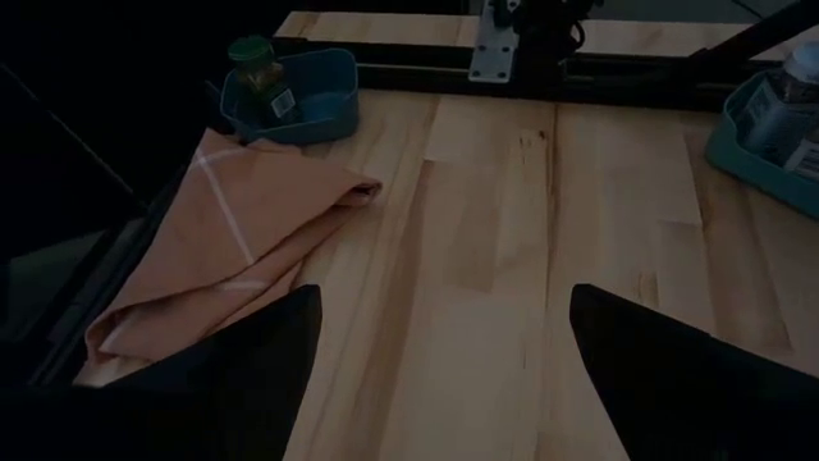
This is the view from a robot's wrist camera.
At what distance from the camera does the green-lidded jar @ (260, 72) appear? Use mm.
Roughly 441 millimeters from the viewpoint.
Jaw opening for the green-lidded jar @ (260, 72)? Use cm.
It's about 4.3 centimeters across.
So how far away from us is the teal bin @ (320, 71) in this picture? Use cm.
It's about 52.8 centimeters away.
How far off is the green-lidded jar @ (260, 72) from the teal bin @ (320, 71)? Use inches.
Estimated: 4.1 inches.
